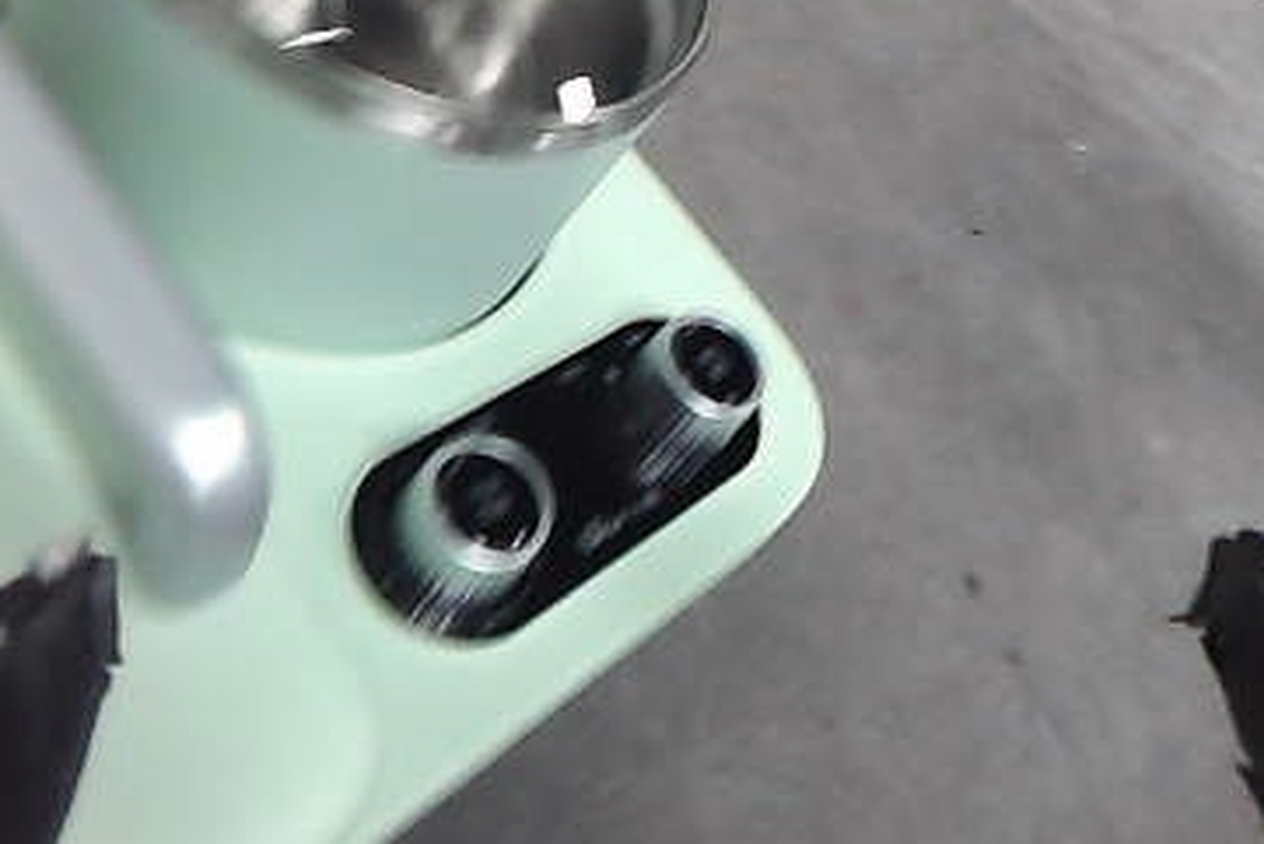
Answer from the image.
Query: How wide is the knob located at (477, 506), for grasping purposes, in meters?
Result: about 0.038 m
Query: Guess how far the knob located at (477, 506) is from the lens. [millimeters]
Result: about 360 mm
